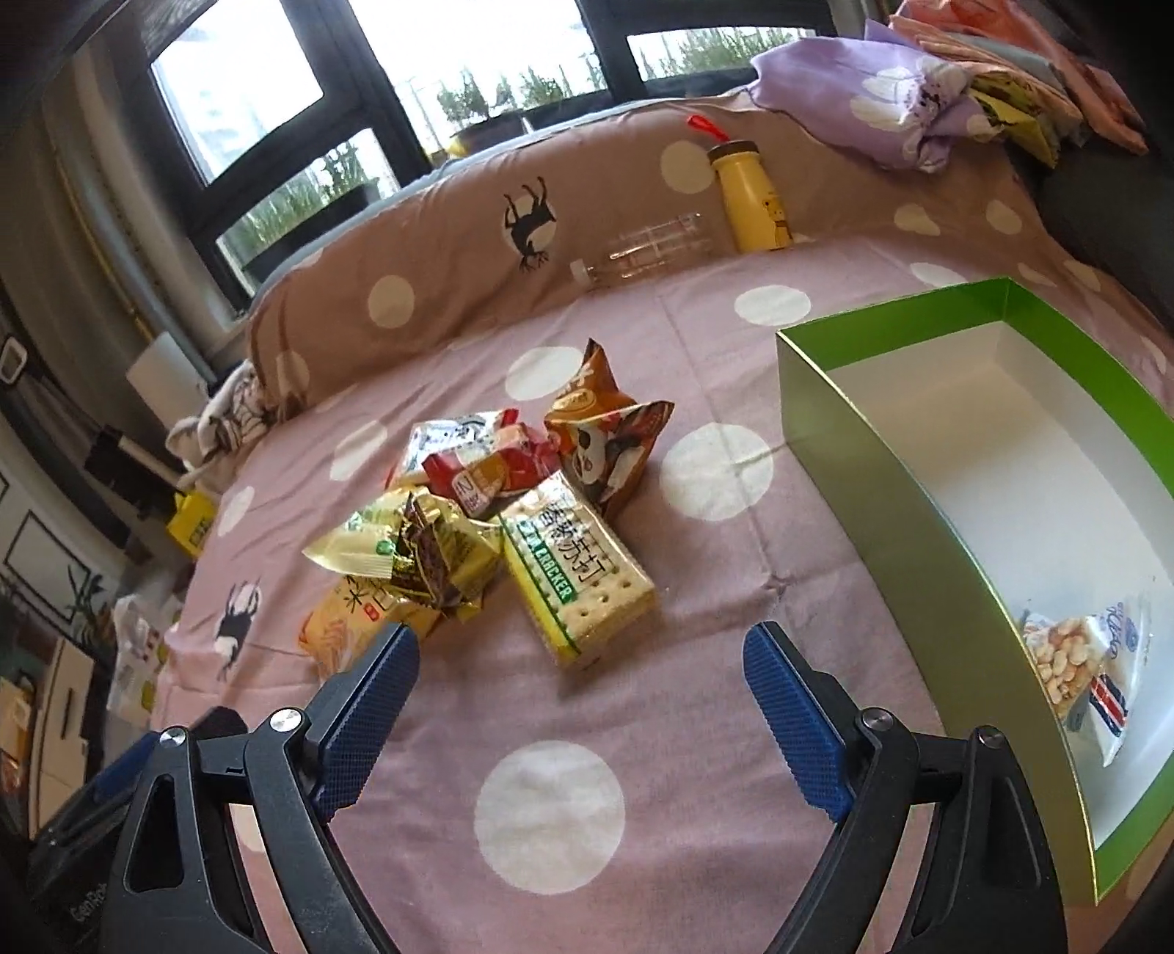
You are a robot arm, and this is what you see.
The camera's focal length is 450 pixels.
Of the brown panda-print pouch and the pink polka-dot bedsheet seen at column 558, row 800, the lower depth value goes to the pink polka-dot bedsheet.
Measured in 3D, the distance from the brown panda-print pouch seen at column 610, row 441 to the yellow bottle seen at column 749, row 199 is 39 cm.
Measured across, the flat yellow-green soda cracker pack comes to 5 cm.
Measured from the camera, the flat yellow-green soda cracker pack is 21 cm away.
